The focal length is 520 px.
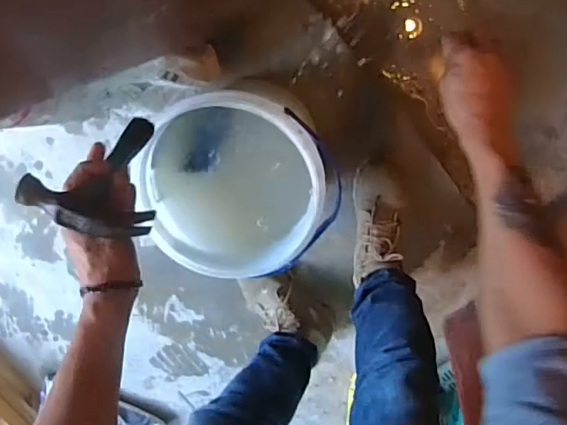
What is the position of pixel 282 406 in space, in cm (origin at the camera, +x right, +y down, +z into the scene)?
(0.7, 31.3, 79.9)

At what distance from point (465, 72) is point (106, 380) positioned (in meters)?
0.468

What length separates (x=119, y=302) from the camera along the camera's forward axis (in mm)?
474

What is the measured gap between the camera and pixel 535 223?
422 millimetres

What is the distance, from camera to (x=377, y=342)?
0.743 meters

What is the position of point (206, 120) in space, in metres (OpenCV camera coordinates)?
(-0.119, -0.143, 0.795)

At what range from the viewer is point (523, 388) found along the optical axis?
319 mm

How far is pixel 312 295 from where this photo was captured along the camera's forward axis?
3.618ft

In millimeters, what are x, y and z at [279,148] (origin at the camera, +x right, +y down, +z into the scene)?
(-6, -99, 795)

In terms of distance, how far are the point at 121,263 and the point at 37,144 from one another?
75.4cm

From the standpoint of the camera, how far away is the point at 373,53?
1000 millimetres

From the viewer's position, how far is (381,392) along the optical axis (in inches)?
24.48

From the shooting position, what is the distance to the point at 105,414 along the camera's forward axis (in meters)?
0.425

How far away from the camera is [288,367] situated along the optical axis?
884 millimetres

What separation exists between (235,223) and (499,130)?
1.571 ft

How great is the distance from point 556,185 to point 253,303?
73.8 cm
